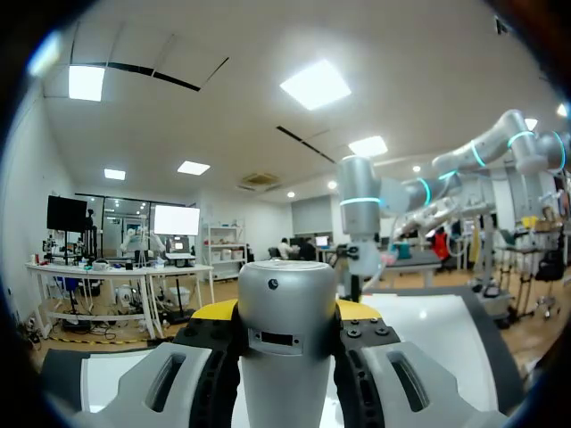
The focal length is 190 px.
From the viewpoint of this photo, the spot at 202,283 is 418 centimetres away.
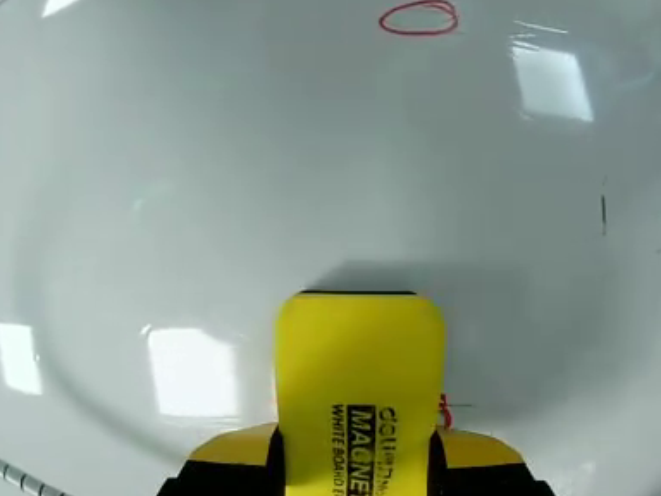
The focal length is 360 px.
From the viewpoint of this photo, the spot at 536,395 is 12 centimetres away.
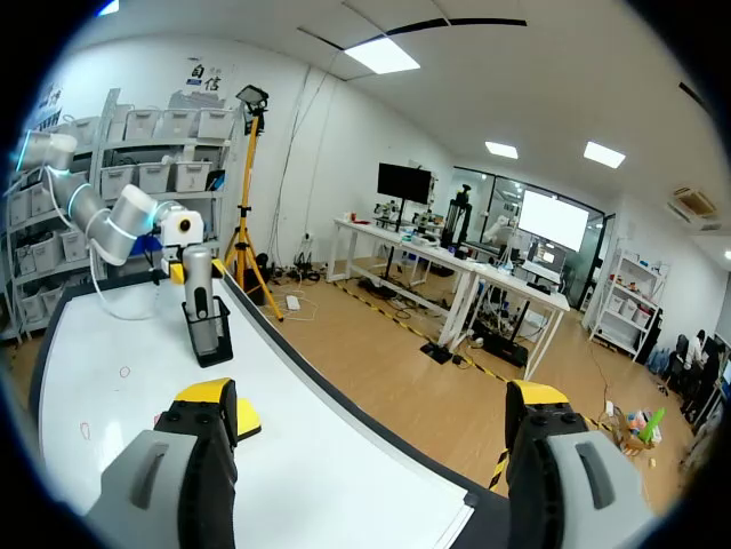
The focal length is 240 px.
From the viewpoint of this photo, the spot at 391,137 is 347 centimetres away.
